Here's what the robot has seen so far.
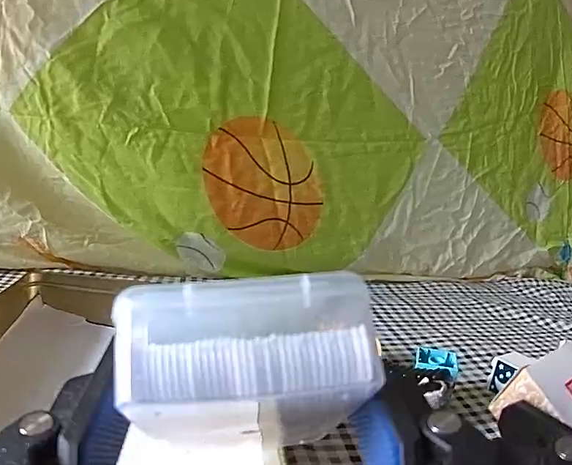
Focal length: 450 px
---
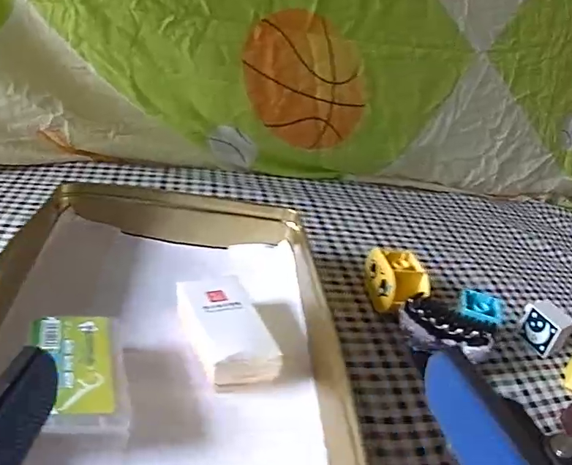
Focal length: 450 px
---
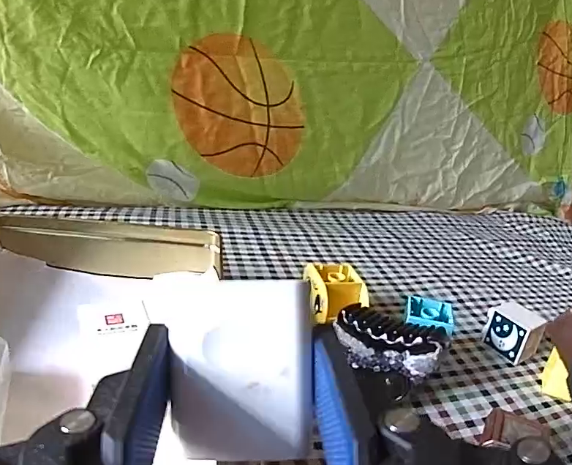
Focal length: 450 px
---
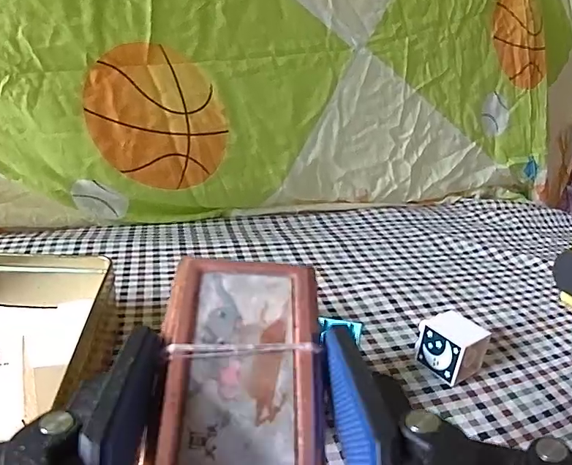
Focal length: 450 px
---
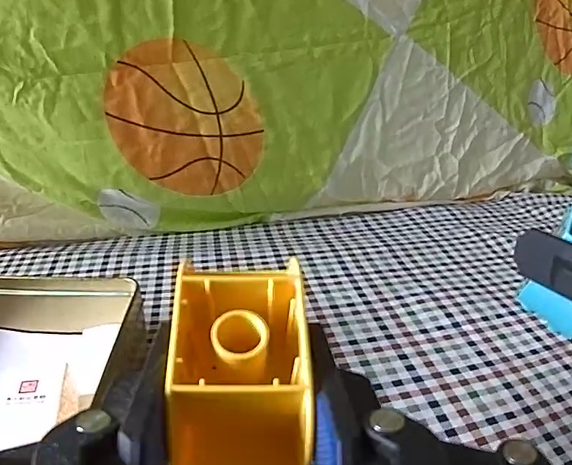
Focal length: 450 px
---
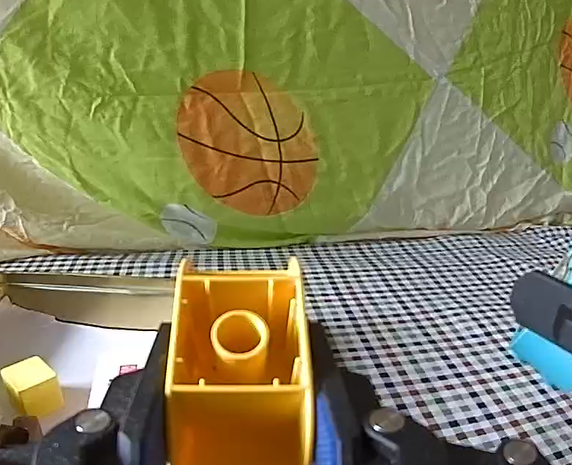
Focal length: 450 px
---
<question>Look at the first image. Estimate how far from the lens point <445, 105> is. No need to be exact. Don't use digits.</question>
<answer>Sixty centimetres</answer>
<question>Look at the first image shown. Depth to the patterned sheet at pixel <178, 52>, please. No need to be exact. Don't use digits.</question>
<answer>Forty-seven centimetres</answer>
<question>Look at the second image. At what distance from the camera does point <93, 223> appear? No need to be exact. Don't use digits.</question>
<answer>Thirty-five centimetres</answer>
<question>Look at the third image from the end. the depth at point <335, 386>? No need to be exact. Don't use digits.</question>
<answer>Eleven centimetres</answer>
